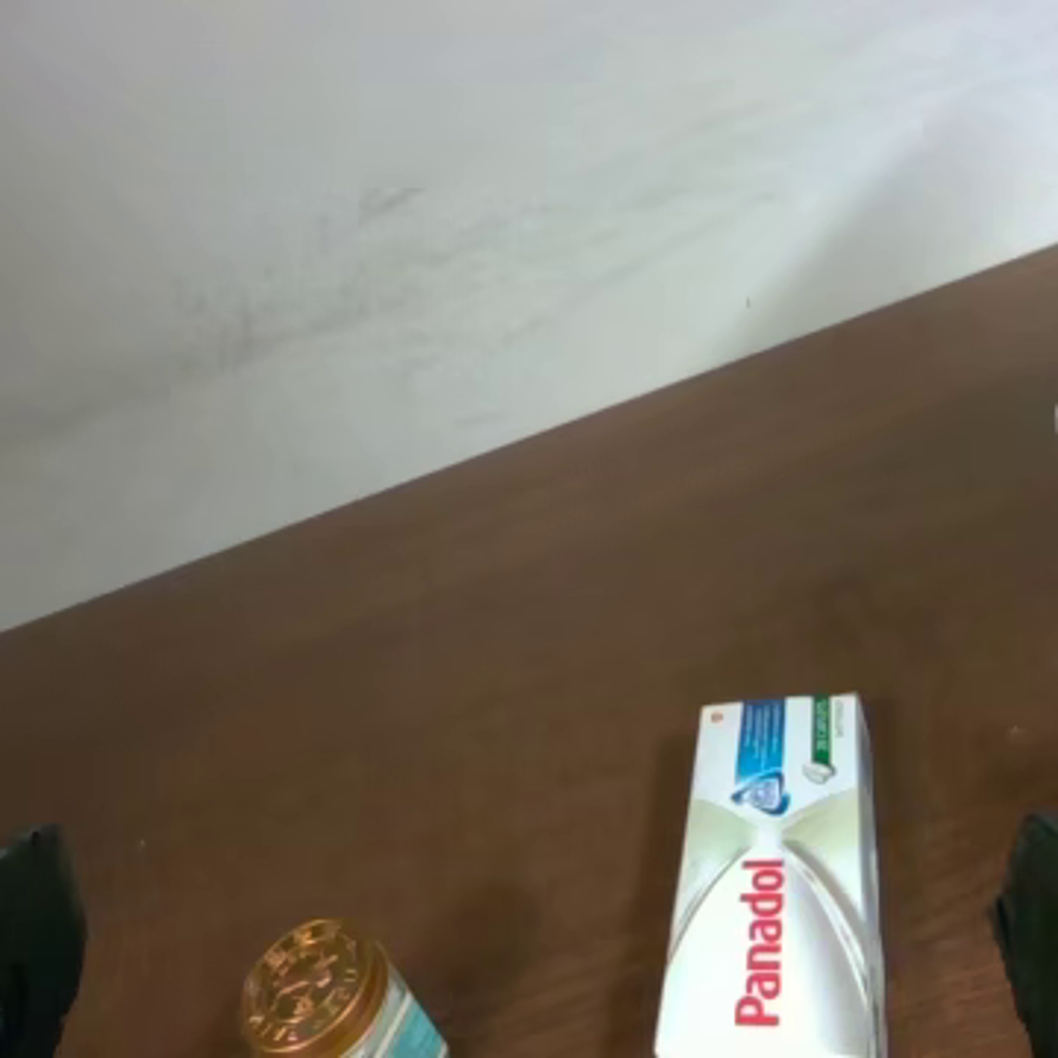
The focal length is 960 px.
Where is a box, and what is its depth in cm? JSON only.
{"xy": [771, 968], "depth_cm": 23.3}
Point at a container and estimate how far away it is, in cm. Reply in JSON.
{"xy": [327, 1003], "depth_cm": 22.9}
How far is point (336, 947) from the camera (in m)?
0.24
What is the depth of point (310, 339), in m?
0.59
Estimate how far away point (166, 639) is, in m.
0.56
